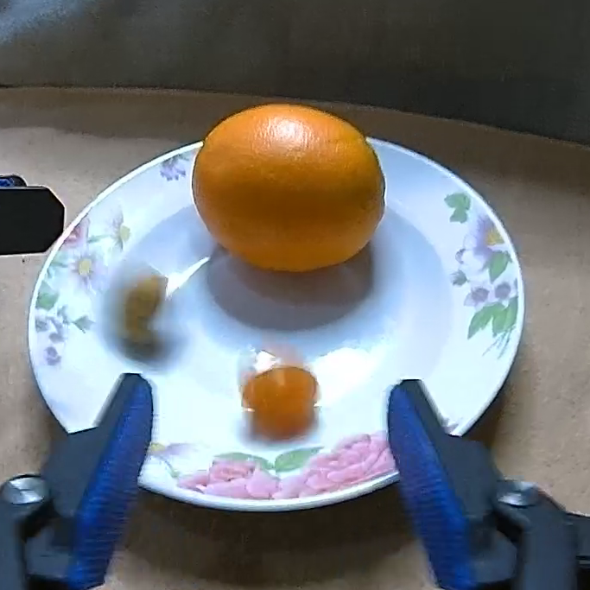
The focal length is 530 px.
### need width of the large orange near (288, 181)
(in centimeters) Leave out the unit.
7.2

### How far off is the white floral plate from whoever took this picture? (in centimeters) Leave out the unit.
18.8

